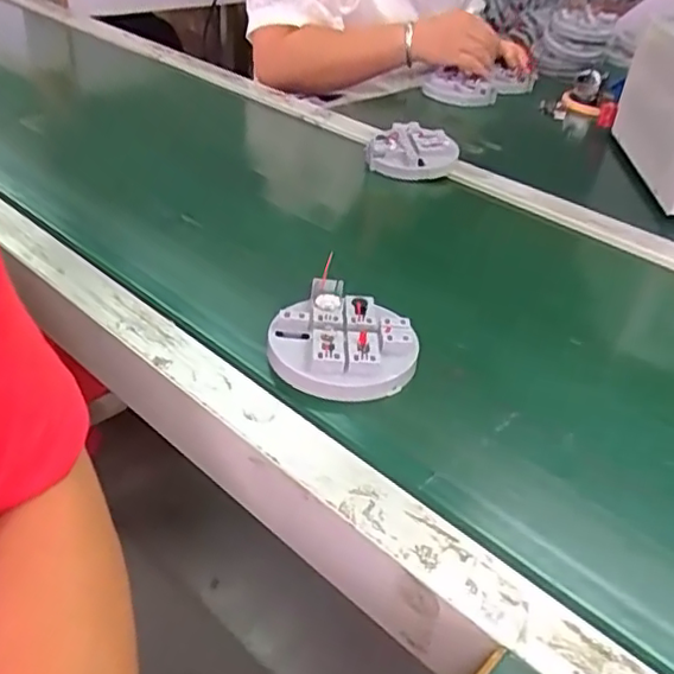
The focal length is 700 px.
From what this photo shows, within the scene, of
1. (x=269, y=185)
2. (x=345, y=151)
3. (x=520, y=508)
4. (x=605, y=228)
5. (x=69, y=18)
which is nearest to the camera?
(x=520, y=508)

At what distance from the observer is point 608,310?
2.530 ft

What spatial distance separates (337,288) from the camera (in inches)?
20.58

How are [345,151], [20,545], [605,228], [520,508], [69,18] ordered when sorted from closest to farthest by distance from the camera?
[20,545] < [520,508] < [605,228] < [345,151] < [69,18]

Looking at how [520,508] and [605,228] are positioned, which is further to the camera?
[605,228]

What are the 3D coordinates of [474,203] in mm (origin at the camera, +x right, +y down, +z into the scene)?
(156, -152, 799)

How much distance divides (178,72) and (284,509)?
3.217ft

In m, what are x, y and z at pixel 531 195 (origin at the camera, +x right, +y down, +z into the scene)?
(0.216, -0.158, 0.781)

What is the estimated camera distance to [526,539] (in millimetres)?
380

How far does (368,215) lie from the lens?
0.912 metres

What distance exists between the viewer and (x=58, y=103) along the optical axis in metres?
1.391

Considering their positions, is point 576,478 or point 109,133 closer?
point 576,478

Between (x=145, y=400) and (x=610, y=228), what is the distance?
49.2 centimetres

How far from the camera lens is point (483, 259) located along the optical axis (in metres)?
0.845

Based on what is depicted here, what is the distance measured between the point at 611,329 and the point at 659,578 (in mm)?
451

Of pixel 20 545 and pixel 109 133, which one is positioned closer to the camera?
pixel 20 545

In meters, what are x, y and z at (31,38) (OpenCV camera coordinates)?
(-0.605, -0.591, 1.386)

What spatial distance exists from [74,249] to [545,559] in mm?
440

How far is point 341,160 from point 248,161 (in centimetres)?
28.5

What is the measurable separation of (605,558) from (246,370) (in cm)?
24.6

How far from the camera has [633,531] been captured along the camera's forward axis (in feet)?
1.285

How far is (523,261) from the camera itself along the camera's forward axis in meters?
0.805

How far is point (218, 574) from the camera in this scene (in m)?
1.212
